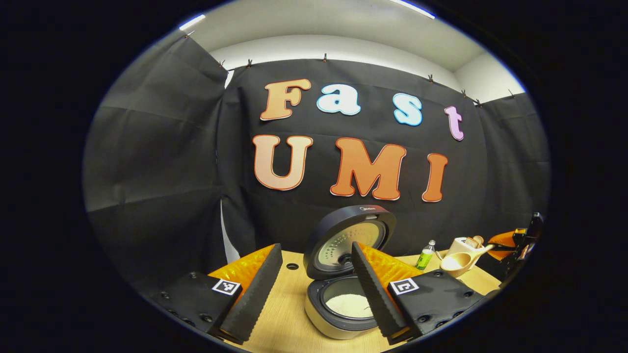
Which one is closer up, the opened rice cooker at column 343, row 274 or the small green bottle at column 426, row 256?
Answer:
the opened rice cooker
Give the 3D distance separating the point at column 211, row 199 and the point at column 218, row 201. Use inches.
Answer:
roughly 2.9 in
Say how far the point at column 418, row 121 is from the opened rice cooker at column 343, row 274. Use inches.
Answer:
roughly 32.9 in
Next: the point at column 218, row 201 or the point at column 393, row 221, which is closer to the camera?
Answer:
the point at column 393, row 221
Range to the point at column 211, row 199? Use inches.
Answer:
roughly 29.4 in
Not the pixel distance, the real one: how far is the point at column 217, row 102 from the small green bottle at column 426, row 256? Use inches.
Answer:
roughly 58.8 in
Give me the range from the camera to the point at column 369, row 201. Use inches.
Answer:
roughly 27.8 in
